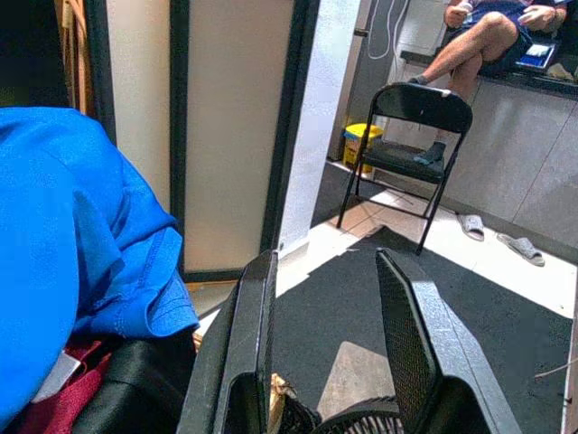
camera to the surface at (312, 182) distance pls
Give it in mm.
~1309 millimetres
camera to the surface at (191, 60) distance pls
Give it in mm.
~916 millimetres
camera to the surface at (26, 317) distance pls
Give it in mm.
~162 millimetres
camera to the surface at (24, 359) distance pls
Give it in mm.
~159 millimetres
camera to the surface at (170, 153) distance pls
Give it in mm.
~978 millimetres
camera to the surface at (290, 163) distance pls
Give it in mm.
~1158 millimetres
If I'm looking through this camera, how far away is the surface at (87, 351), in mm?
~198 millimetres
